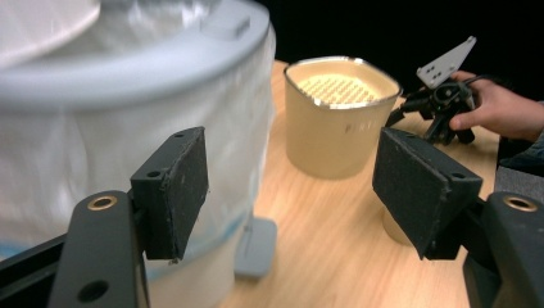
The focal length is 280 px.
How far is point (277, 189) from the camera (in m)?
0.398
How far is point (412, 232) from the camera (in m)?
0.087
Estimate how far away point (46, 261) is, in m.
0.064
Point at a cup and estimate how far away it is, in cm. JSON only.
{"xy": [343, 94], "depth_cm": 40.5}
